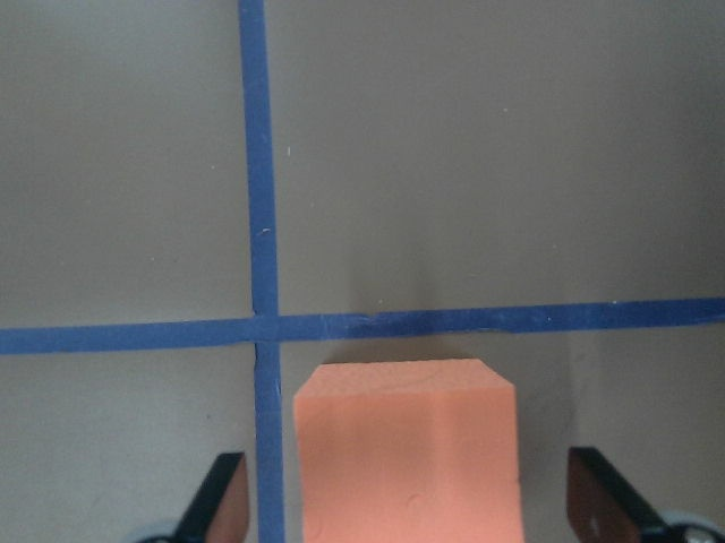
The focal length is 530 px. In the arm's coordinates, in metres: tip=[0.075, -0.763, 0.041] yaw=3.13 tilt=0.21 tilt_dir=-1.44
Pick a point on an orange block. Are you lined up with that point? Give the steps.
Orange block: pixel (409, 458)
Going straight down, the gripper lands at: (404, 462)
Offset right in the image ~ 0.001 m
Offset up in the image ~ 0.007 m
Image right, in the arm's axes = (cos(yaw), sin(yaw)) = (cos(3.13), sin(3.13)) = (-1.000, 0.012)
Image up, in the arm's axes = (-sin(yaw), cos(yaw)) = (-0.012, -1.000)
Move = offset right * image right + offset up * image up = 0.001 * (-1.000, 0.012) + 0.007 * (-0.012, -1.000) = (-0.001, -0.007) m
Goal = tip + move = (0.075, -0.763) + (-0.001, -0.007) = (0.074, -0.770) m
Length of the move = sqrt((-0.001)**2 + (-0.007)**2) = 0.007 m
Lined up (within 0.02 m)? 0.007 < 0.02, so yes
